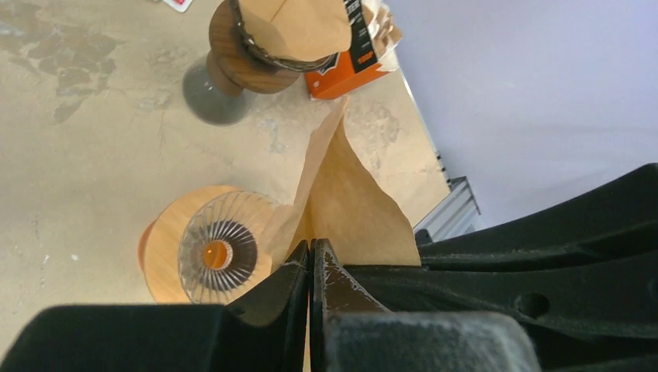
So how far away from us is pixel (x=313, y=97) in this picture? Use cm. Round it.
54 centimeters.

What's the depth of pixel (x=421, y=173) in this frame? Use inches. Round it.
27 inches.

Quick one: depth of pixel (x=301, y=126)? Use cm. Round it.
52 centimeters.

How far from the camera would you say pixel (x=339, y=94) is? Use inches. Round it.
22 inches.

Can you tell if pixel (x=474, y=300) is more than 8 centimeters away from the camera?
Yes.

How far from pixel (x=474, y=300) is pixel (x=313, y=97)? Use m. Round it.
0.47 meters.

